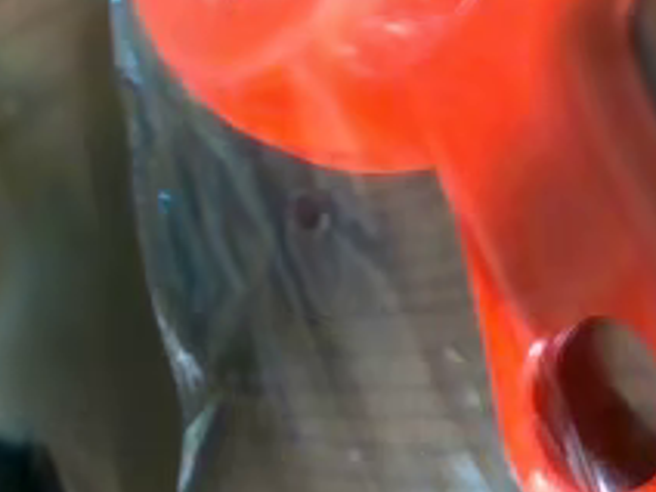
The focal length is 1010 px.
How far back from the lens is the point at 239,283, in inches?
around 7.9 inches
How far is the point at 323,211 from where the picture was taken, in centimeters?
around 17.6 centimeters
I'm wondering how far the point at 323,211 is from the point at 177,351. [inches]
around 2.6 inches
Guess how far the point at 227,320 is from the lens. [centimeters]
around 20.7 centimeters
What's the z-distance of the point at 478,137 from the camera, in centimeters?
around 12.5 centimeters
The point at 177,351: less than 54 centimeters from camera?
yes
